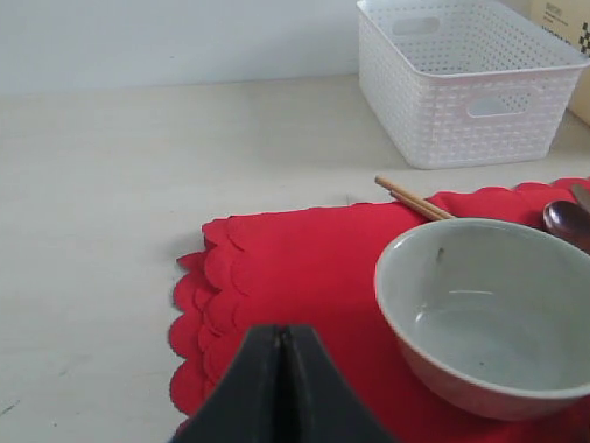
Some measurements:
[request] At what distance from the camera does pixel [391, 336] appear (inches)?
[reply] 13.6 inches
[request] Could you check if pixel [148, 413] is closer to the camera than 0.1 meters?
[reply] no
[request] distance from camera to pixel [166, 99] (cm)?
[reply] 62.4 centimeters
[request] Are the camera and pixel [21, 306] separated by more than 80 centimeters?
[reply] no
